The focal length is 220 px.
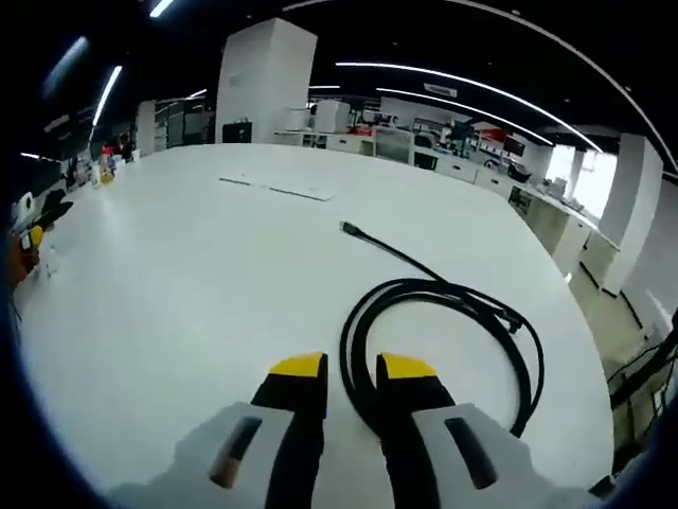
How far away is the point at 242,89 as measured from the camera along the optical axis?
218.9 cm

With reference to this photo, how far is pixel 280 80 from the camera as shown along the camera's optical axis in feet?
7.45

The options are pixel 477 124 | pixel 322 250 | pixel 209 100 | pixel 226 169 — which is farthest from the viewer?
pixel 477 124

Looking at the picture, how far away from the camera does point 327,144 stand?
87.03 inches

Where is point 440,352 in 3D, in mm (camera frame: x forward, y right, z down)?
(145, 65, 69)

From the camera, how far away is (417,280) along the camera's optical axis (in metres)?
0.20

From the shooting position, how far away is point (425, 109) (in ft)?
14.54

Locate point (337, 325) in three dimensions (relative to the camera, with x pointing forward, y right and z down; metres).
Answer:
(0.158, -0.010, 0.048)

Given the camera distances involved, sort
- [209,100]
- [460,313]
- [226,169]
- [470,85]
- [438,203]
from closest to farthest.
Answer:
[460,313], [438,203], [226,169], [209,100], [470,85]

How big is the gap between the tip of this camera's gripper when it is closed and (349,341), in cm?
2.3

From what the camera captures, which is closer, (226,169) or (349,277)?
(349,277)

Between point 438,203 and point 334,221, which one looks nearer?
point 334,221

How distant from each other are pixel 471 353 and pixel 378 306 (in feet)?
0.28

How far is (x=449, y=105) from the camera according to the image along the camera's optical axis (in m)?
4.14

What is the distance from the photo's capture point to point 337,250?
0.24m

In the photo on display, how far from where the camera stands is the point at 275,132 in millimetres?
2513

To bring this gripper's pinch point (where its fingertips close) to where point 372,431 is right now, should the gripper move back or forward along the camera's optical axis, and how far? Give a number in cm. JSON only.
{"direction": "back", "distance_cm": 3.2}

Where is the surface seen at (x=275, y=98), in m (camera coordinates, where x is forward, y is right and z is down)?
(2.391, -1.053, -2.235)

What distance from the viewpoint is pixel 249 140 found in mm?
2492

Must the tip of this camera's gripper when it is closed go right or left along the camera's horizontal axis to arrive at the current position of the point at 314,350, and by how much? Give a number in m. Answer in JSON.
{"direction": "left", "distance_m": 0.036}

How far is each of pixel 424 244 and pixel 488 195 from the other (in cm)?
63.0

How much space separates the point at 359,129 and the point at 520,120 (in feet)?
13.79

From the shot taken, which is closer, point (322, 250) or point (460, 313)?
point (460, 313)

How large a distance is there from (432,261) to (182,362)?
10.25 inches

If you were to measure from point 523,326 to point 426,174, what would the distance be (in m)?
0.73

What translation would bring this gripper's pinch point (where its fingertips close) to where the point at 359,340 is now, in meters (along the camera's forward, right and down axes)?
(0.013, -0.006, -0.001)

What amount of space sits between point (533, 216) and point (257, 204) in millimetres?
3193
